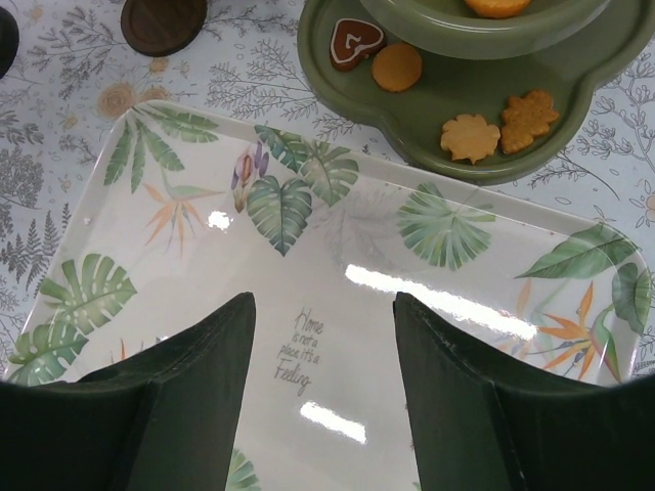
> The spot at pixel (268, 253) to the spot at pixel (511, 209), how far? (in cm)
~19.0 centimeters
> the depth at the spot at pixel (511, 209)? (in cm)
~29.8 centimeters
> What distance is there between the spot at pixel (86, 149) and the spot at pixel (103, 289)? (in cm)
~14.2 centimeters
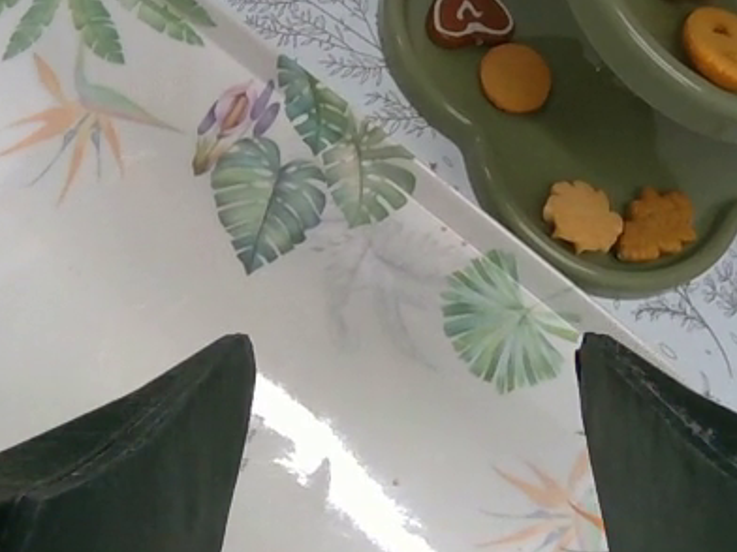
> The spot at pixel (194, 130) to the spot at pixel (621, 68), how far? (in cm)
~20.6 centimeters
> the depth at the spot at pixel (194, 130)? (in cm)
~36.5 centimeters
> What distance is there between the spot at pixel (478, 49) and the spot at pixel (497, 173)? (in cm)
~8.2 centimeters
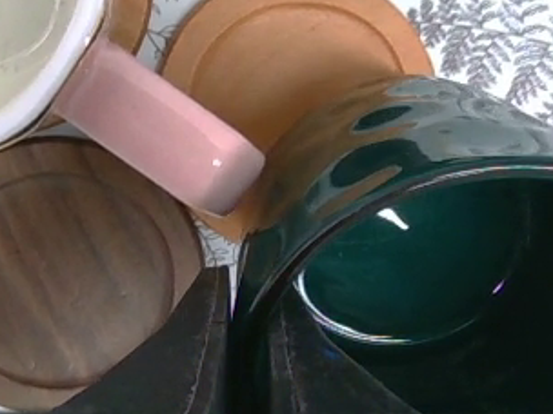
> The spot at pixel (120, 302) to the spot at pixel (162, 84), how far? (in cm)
~11.7 centimeters
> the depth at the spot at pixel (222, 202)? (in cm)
~13.6 centimeters
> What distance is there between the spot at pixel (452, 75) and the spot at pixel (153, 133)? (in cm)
~13.9 centimeters
